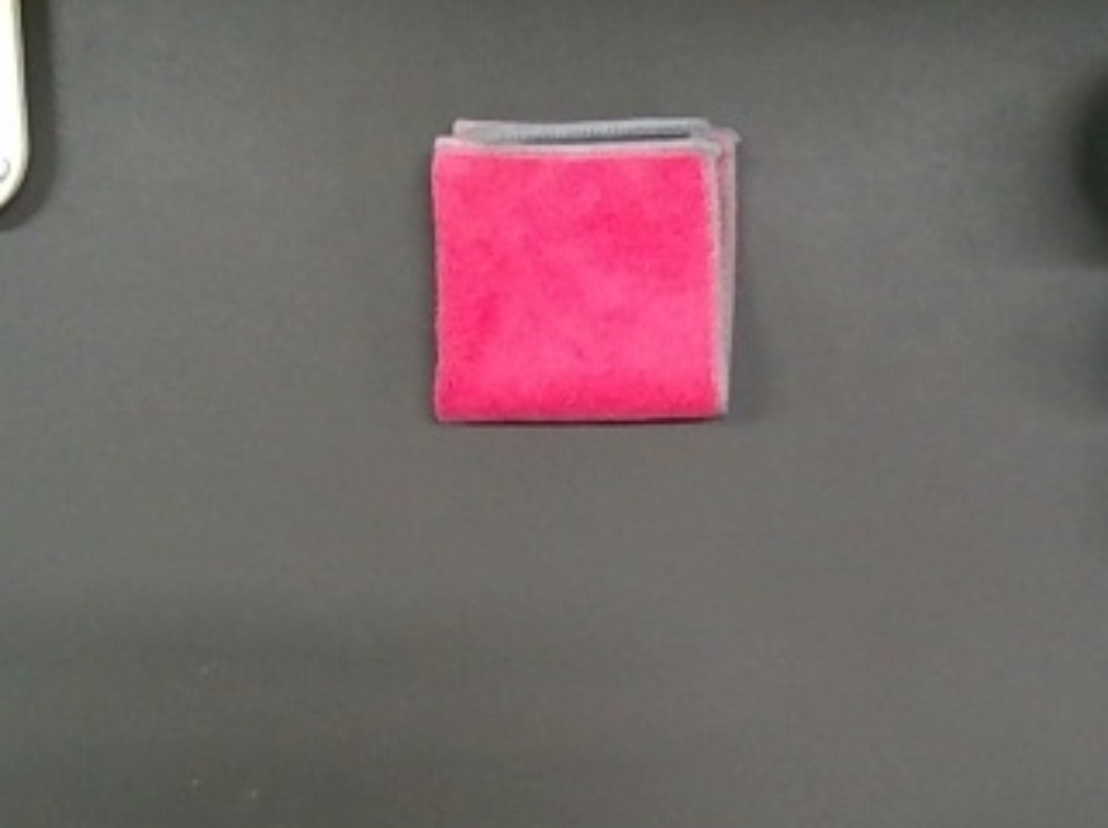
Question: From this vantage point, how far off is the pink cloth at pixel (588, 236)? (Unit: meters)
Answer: roughly 0.536 m

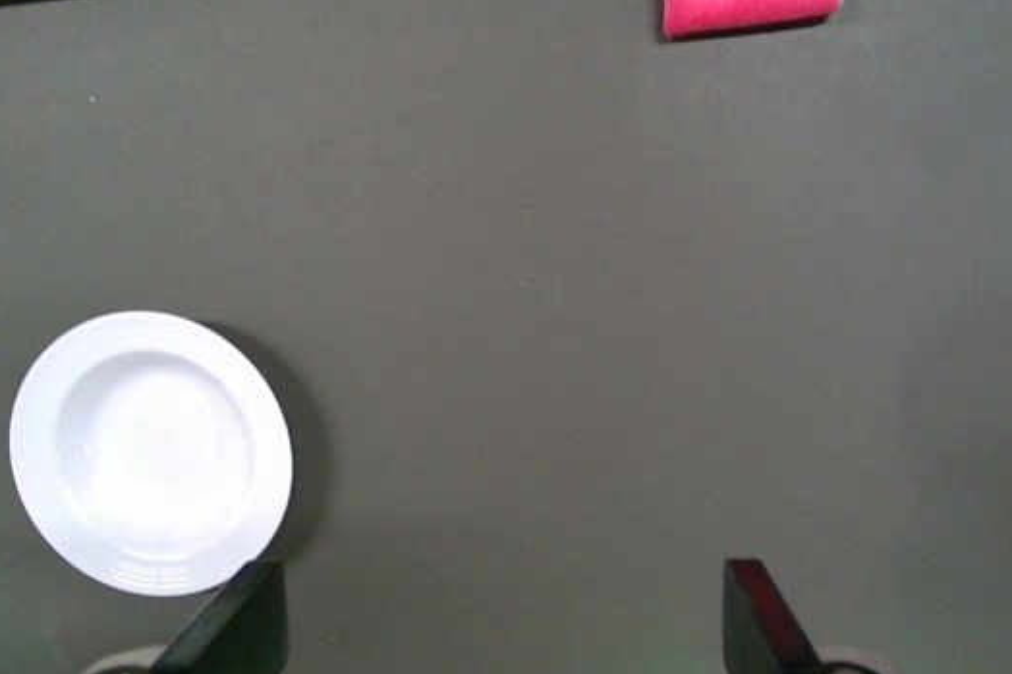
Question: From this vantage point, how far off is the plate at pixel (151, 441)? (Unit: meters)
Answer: roughly 0.585 m

